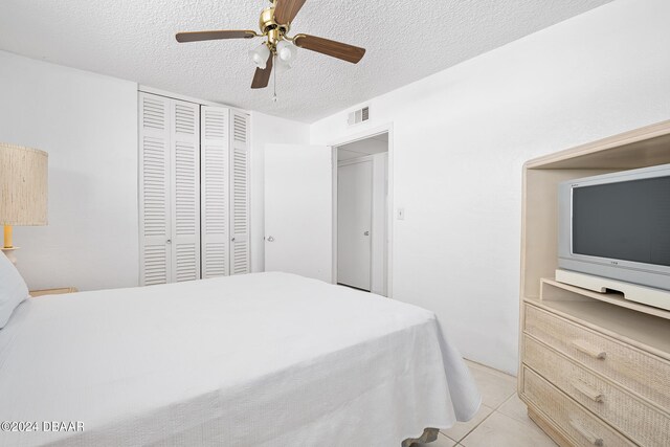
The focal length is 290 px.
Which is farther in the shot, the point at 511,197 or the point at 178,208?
the point at 178,208

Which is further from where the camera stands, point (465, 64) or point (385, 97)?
point (385, 97)

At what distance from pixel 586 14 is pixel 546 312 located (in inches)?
72.5

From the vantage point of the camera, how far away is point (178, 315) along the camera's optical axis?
1241 millimetres

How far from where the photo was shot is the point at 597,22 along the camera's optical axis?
5.82 feet

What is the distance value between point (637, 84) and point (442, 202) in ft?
4.39

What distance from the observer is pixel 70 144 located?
8.26 ft

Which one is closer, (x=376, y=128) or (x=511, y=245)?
(x=511, y=245)

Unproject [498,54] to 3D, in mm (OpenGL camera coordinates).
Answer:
(1237, 1272, -2207)

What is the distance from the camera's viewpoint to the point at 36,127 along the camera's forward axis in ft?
7.86

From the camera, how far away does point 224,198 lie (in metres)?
3.33

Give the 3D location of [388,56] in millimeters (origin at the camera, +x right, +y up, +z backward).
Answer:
(427, 1328, -2318)

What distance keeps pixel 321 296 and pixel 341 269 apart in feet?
11.2

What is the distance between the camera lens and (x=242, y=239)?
11.4 ft

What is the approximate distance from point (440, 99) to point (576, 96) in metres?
0.99

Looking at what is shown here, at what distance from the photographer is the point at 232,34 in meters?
1.52

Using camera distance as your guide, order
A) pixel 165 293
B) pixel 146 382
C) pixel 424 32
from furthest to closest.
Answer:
1. pixel 424 32
2. pixel 165 293
3. pixel 146 382

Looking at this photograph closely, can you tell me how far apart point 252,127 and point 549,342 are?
3.46 m

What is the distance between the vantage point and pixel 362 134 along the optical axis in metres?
3.32

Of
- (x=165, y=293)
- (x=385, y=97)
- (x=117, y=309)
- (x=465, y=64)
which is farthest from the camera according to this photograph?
(x=385, y=97)

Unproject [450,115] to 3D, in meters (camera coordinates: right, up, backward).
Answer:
(1.00, 0.93, -2.52)

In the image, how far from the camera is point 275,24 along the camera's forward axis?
1.47 meters

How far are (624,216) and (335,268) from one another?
2.90m
